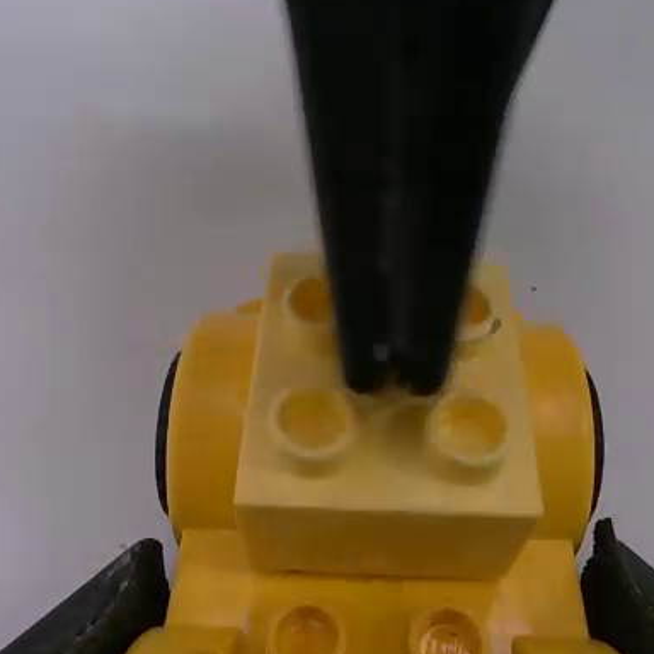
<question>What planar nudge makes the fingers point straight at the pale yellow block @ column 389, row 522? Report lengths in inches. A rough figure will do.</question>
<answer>right 0, then up 1</answer>
